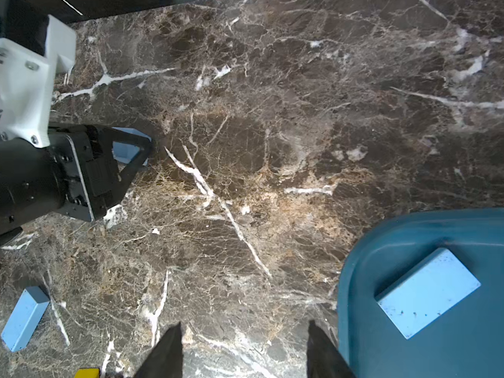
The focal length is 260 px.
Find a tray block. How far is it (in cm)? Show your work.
Pixel: (427, 291)
Endpoints: (391, 321), (463, 264)
Apparent size = √((463 − 391)² + (321 − 264)²) = 92 px
True size ≈ 6.1 cm
Depth = focal length × true size / apparent size = 260 × 6.1 / 92 = 17.2 cm
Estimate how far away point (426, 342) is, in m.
0.186
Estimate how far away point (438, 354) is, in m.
0.183
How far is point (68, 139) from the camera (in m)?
0.177
